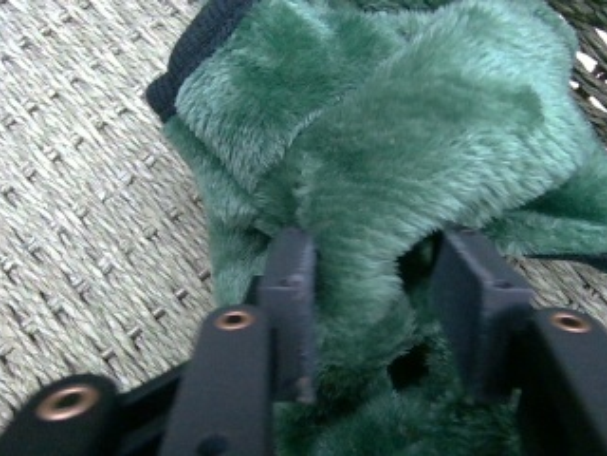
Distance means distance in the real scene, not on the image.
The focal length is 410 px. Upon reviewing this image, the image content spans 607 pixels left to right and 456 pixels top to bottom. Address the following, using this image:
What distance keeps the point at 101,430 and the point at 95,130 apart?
0.147 metres

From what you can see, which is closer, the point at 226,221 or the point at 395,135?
the point at 395,135

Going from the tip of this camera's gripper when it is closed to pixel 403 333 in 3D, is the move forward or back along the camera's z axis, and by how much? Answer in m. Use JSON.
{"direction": "back", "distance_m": 0.024}

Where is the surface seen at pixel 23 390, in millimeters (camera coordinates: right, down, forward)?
(-97, 56, 151)

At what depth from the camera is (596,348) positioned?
0.194ft

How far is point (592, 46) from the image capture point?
12.0 centimetres

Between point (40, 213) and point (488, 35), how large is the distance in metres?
0.166

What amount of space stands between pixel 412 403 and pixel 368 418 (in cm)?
1.3

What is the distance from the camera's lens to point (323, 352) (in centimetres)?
9.0

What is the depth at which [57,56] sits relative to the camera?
18.3 cm

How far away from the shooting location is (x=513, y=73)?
82 millimetres

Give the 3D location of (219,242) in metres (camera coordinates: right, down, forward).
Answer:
(-0.023, 0.004, 0.117)

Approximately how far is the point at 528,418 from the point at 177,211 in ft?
0.445

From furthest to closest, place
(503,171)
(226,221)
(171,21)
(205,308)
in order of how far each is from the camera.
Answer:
(171,21), (205,308), (226,221), (503,171)

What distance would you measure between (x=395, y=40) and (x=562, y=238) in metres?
0.066

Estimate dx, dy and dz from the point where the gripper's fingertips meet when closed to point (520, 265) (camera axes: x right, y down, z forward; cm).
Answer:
(6.2, 0.6, 3.6)

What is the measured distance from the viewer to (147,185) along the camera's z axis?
0.547 feet

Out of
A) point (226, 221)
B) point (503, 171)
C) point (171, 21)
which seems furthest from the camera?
point (171, 21)

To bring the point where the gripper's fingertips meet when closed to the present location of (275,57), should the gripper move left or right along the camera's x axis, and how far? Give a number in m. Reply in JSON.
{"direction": "left", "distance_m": 0.026}

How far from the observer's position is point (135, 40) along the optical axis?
0.183m

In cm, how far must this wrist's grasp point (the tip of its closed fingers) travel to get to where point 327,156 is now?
3.3

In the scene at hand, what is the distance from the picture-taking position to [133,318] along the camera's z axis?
0.155 meters

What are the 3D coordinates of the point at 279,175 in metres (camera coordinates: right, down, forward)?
(-0.005, -0.013, 0.100)

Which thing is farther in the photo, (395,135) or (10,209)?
(10,209)

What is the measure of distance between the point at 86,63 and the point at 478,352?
18.8cm

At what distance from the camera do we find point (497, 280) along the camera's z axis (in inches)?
2.84

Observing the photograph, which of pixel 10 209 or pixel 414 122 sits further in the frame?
pixel 10 209
